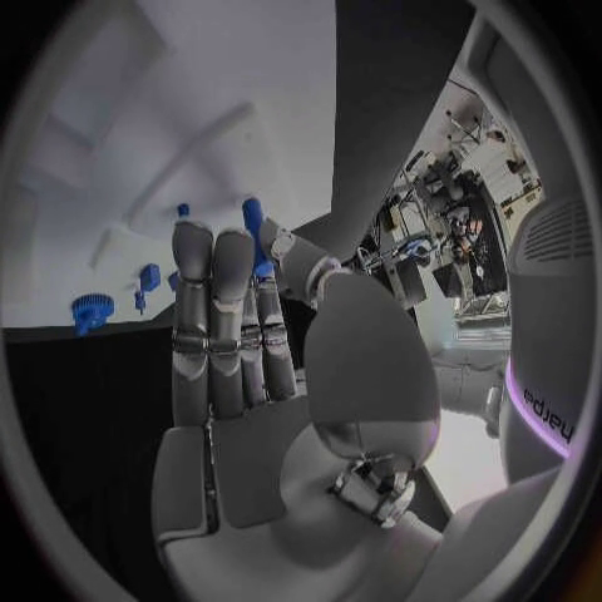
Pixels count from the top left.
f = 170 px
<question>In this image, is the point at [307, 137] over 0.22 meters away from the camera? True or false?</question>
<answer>False</answer>
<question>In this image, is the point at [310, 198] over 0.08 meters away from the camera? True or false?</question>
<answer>True</answer>
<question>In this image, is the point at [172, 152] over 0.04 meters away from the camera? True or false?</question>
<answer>True</answer>
